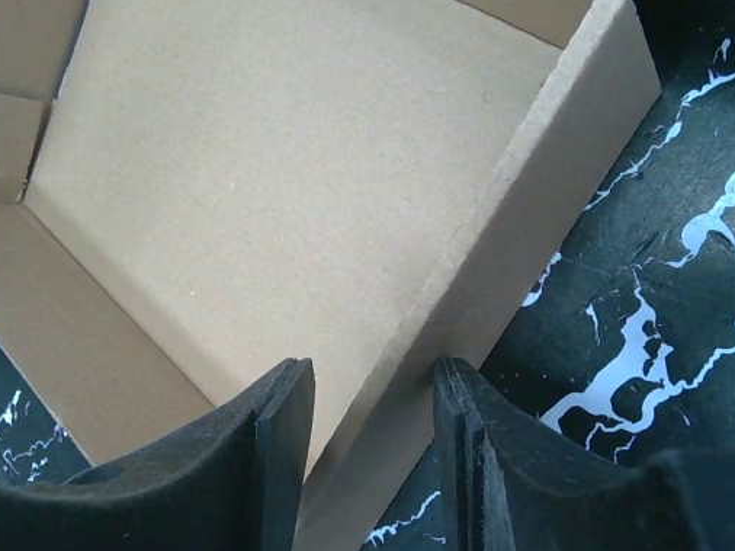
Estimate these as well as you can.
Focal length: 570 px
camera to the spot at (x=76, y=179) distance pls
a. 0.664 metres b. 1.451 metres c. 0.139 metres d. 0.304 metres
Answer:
d
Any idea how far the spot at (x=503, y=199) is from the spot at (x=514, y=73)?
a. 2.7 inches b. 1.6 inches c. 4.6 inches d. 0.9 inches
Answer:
a
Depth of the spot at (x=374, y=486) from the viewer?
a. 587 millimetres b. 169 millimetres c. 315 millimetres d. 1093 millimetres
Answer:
b
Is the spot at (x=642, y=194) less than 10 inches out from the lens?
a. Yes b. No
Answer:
a
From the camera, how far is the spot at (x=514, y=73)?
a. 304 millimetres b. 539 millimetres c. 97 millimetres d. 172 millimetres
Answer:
d
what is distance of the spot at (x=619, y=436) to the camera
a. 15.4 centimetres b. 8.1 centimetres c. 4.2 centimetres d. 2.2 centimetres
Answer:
a
